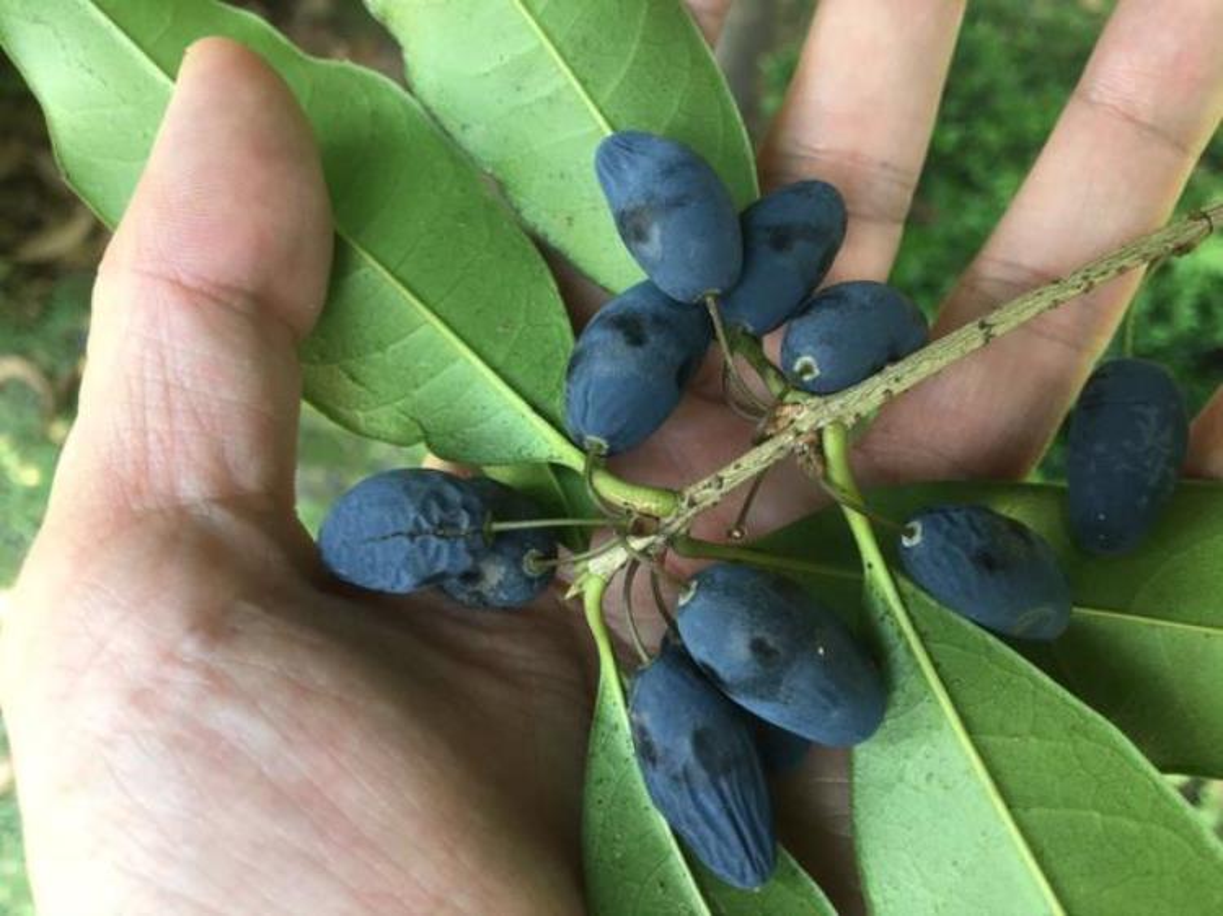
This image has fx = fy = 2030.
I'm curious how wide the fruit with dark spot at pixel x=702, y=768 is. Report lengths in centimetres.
It measures about 1.3 cm.
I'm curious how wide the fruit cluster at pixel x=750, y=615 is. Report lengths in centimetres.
It measures about 9.6 cm.
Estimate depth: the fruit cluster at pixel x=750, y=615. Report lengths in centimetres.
About 21.6 cm.
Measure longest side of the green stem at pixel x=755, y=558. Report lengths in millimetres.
Maybe 22 mm.
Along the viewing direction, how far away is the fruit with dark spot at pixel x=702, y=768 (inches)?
8.6 in.
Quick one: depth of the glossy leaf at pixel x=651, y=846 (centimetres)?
Roughly 23.5 cm.
